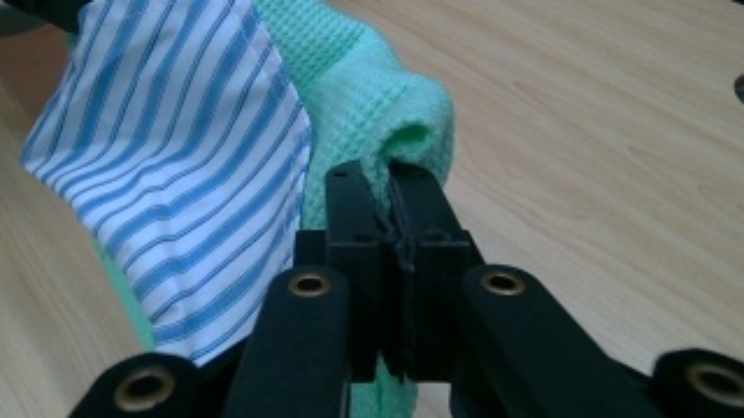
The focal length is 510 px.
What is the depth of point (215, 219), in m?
0.127
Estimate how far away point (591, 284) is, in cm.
23.5
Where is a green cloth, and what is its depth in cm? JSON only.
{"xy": [380, 112], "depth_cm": 10.6}
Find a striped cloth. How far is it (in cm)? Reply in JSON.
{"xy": [168, 142], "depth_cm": 14.5}
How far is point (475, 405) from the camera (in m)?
0.068
